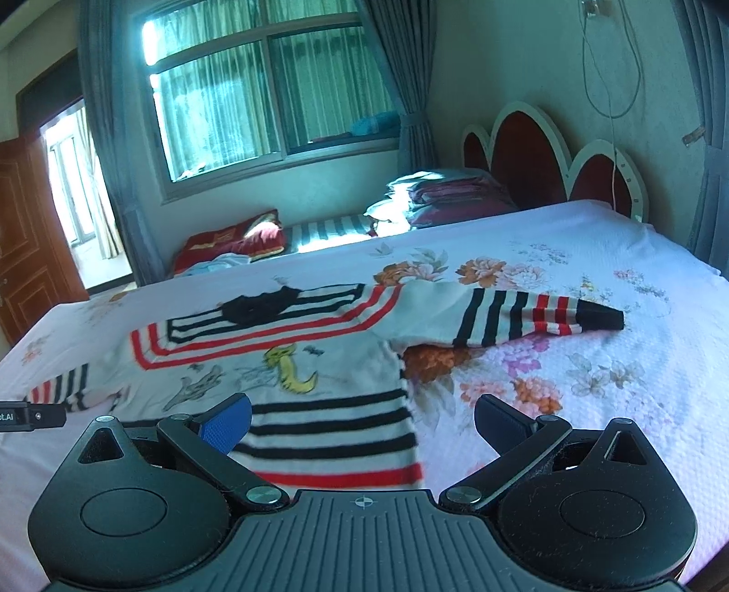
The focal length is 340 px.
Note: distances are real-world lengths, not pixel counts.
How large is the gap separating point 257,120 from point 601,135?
6.320 ft

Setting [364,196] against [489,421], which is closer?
[489,421]

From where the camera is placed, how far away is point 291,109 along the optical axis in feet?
6.255

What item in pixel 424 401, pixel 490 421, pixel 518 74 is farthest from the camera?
pixel 518 74

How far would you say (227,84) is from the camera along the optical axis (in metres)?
1.691

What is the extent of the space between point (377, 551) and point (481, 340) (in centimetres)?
42.6

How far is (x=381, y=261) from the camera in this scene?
71.0 centimetres

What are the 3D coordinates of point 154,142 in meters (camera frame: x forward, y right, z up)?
(1.720, -1.385, 1.136)

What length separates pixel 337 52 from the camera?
5.770 ft

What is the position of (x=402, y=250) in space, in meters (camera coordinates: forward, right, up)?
(0.742, 0.083, 0.142)

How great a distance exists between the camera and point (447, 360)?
0.429 m

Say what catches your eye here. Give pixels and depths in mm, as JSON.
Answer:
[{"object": "sweater", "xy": [292, 364], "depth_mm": 459}]

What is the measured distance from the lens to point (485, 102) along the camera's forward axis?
160.1cm

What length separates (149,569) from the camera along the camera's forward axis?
0.032 m

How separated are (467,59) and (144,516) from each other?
2.301 m

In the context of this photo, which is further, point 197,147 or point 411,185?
point 197,147

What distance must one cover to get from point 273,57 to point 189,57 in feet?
1.879

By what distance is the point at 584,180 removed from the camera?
99.5 centimetres
